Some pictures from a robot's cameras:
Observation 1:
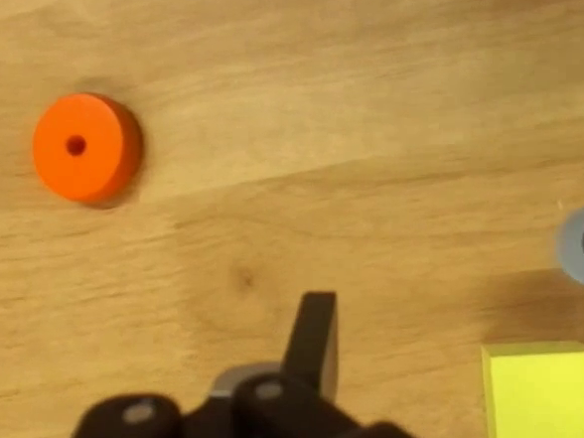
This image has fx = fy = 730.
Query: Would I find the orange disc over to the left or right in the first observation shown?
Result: left
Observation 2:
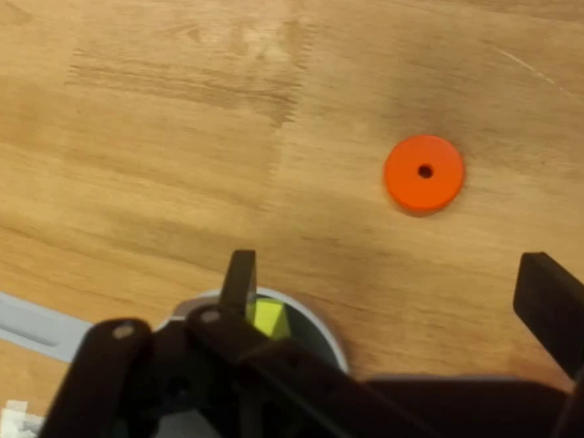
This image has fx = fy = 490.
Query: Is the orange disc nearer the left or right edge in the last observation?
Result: right
